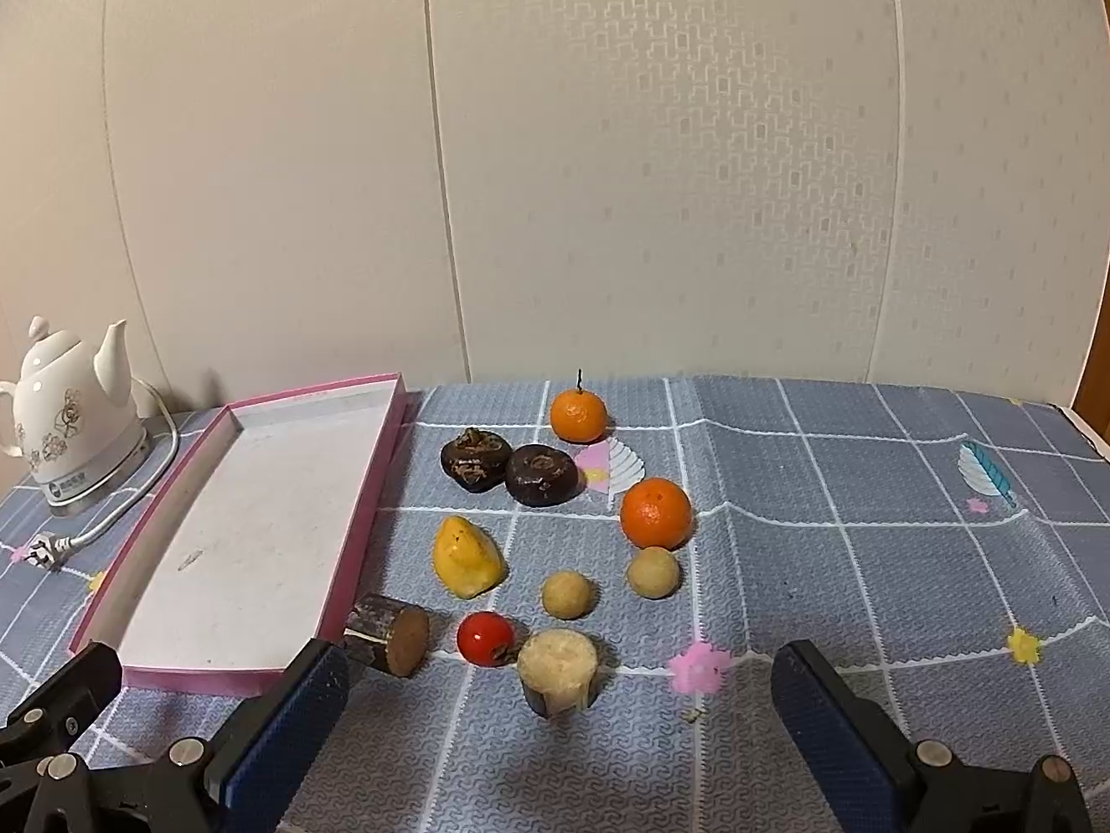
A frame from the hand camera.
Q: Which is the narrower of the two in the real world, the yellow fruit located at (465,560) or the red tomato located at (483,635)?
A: The red tomato.
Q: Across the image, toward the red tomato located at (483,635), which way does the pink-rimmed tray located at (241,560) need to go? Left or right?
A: Right.
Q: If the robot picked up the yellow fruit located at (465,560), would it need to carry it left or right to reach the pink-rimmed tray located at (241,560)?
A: Left.
